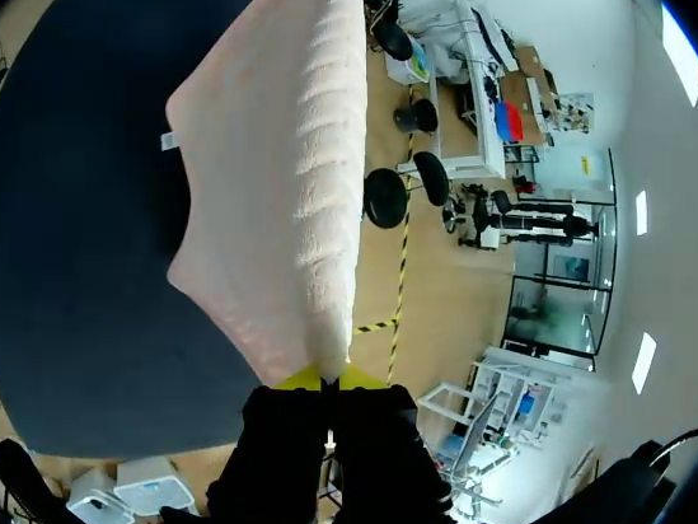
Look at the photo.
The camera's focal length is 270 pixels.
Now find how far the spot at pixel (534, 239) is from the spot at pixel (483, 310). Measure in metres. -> 1.324m
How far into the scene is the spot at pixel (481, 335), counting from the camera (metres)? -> 3.145m
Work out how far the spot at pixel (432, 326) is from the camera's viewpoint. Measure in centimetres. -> 227.8cm
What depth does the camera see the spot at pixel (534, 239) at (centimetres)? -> 204.9cm
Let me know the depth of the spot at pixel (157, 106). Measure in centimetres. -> 32.2cm
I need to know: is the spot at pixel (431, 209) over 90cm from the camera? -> yes
